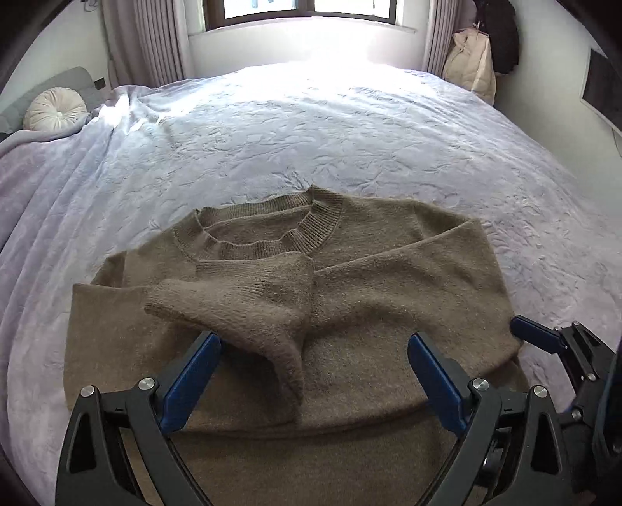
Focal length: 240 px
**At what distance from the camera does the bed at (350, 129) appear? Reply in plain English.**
From where the picture was taken, the bed at (350, 129) is about 36.9cm away.

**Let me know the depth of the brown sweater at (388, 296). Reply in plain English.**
The depth of the brown sweater at (388, 296) is 18.6cm.

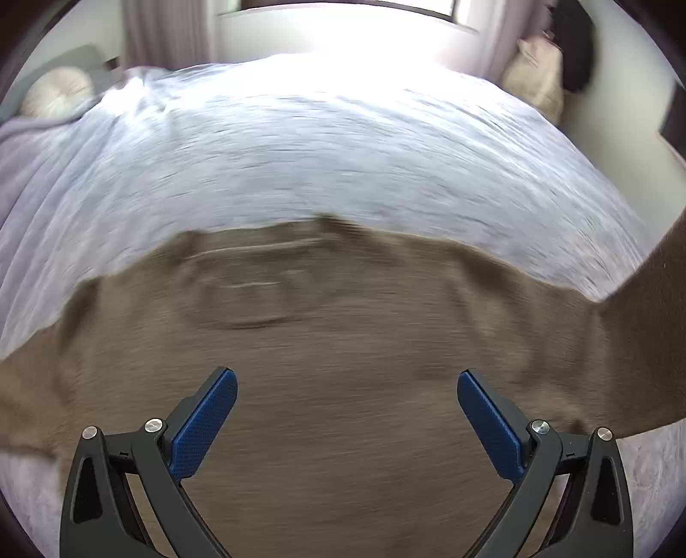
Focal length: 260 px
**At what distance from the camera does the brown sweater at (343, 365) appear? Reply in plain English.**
From where the picture was taken, the brown sweater at (343, 365) is about 15.8cm away.

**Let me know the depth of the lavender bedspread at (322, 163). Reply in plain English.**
The depth of the lavender bedspread at (322, 163) is 27.3cm.

